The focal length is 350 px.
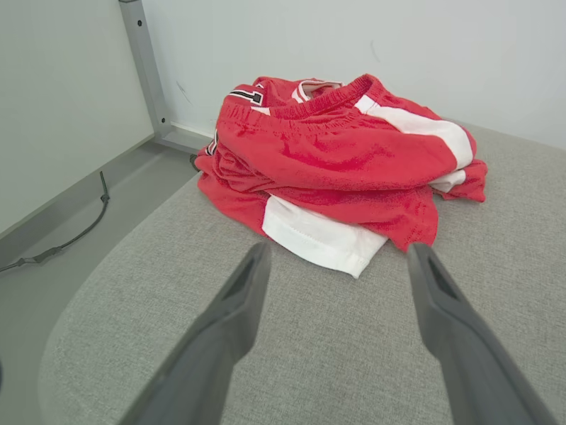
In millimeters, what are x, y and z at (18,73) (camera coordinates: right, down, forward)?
(-420, -222, 602)

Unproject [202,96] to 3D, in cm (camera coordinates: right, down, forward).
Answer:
(-18.4, -27.1, 84.4)

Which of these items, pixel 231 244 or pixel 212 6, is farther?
pixel 212 6

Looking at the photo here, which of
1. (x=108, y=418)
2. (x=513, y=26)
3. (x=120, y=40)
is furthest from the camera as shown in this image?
(x=120, y=40)

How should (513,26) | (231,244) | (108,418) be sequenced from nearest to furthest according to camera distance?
1. (108,418)
2. (231,244)
3. (513,26)

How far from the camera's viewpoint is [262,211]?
0.962 ft

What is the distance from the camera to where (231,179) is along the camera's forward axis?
309mm

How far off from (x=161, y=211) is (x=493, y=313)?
29.3 cm

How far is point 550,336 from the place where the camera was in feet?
0.689

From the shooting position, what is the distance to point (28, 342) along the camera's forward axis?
24.10 inches

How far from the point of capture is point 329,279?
0.838 ft

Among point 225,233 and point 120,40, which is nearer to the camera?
point 225,233

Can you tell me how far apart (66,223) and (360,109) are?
29.99 inches

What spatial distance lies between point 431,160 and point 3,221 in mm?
722

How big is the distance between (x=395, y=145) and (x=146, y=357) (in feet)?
0.754

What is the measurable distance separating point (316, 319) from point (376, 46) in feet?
1.743

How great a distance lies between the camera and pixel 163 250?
298 mm

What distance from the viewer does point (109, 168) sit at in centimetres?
89.9

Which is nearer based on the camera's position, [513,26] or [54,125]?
[513,26]

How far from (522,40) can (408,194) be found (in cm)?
43.0

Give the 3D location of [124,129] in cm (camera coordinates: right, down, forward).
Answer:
(-35.2, -18.5, 82.9)

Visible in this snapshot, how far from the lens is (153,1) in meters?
0.748

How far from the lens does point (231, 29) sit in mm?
707
